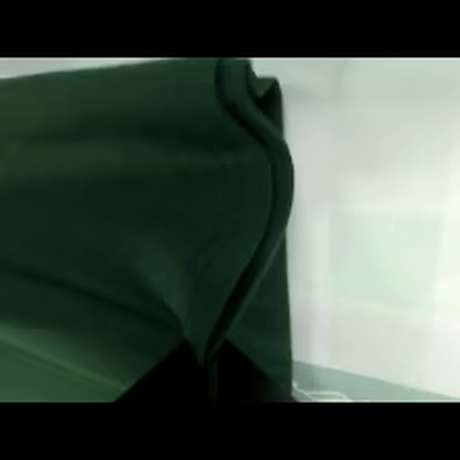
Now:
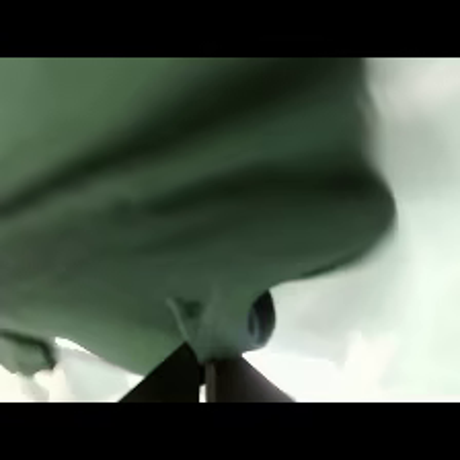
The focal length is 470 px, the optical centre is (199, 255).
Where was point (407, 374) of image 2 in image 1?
out of view
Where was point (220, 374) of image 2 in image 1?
on the gripper
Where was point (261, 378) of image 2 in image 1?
on the gripper
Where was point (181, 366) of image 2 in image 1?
on the gripper
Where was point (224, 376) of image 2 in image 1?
on the gripper
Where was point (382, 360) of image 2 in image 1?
out of view
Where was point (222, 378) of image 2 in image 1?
on the gripper
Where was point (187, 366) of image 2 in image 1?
on the gripper
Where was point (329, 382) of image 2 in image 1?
out of view
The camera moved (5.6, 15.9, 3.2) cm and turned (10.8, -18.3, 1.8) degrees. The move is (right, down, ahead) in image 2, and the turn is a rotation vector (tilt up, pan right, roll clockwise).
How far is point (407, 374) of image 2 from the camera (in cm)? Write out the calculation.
In image 1: out of view, so can't triangulate
Estimated depth ≈ 21.5 cm
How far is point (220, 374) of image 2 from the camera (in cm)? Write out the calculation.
In image 1: it moves with the camera, so can't triangulate
Estimated depth ≈ 15.2 cm
